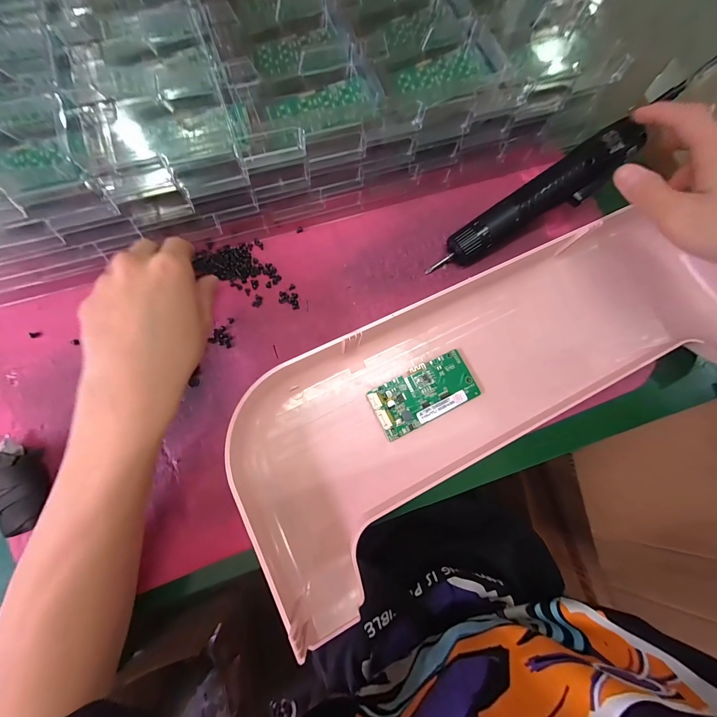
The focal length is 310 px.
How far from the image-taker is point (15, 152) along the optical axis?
0.773 feet

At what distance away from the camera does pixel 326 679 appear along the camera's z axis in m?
0.371

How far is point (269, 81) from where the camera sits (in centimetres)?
27.6

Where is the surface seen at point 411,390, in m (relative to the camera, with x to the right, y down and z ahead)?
(0.048, 0.029, 0.274)

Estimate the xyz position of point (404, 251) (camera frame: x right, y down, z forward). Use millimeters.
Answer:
(48, -111, 316)

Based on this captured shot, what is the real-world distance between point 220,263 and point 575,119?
385 millimetres

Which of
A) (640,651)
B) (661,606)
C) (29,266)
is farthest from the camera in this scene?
(661,606)

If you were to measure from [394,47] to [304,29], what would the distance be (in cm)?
8.8

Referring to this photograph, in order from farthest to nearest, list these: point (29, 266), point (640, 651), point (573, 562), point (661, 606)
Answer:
point (573, 562)
point (661, 606)
point (29, 266)
point (640, 651)

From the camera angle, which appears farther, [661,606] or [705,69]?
[661,606]

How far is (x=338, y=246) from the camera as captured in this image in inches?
12.19

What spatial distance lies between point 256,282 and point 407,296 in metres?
0.148

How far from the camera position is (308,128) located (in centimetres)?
26.4

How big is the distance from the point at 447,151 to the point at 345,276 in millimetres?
160

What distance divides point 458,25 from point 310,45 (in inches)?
5.73

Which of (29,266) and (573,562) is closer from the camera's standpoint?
(29,266)

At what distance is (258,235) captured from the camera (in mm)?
306

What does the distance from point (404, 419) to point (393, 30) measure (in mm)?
378

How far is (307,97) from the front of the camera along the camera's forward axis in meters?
0.270

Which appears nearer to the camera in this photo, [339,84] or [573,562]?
[339,84]

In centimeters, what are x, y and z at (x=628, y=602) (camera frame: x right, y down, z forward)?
(38.6, 34.8, 43.7)

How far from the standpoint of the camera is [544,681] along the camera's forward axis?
21.1 centimetres

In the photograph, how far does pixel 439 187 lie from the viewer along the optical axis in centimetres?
33.5
